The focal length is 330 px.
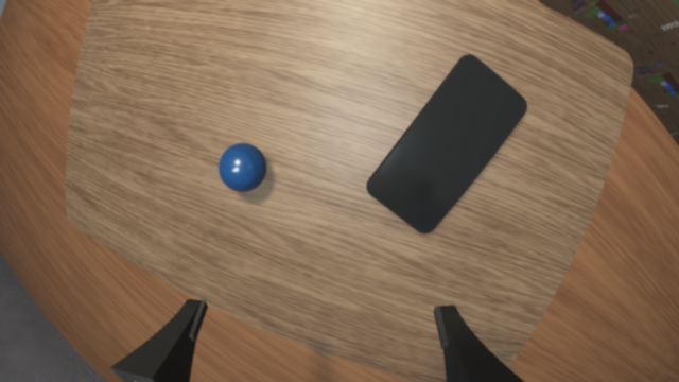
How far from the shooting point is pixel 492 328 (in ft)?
0.937

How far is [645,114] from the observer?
213 millimetres

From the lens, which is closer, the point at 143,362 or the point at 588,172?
the point at 143,362

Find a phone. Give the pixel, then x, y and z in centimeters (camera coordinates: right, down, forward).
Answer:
(447, 144), at (8.7, -3.7, 25.2)

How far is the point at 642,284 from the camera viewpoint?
24.4 cm

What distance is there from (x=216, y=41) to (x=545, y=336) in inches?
17.80

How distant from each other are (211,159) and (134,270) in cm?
20.3

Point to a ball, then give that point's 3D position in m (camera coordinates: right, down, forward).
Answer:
(242, 167), at (-0.078, -0.019, 0.254)

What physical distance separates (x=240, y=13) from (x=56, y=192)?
0.394m

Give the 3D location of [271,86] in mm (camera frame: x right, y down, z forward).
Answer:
(-61, -93, 277)

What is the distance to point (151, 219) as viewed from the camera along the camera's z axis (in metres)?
0.334

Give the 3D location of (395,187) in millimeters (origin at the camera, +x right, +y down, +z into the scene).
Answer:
(46, -3, 267)

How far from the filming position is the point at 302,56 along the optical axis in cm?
26.6

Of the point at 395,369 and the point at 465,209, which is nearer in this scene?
the point at 465,209

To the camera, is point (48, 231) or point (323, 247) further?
point (48, 231)

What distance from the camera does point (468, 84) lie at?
0.783ft

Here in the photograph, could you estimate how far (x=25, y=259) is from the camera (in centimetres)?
44.0

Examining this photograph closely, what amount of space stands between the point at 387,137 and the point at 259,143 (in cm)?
11.5

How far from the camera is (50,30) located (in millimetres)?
318
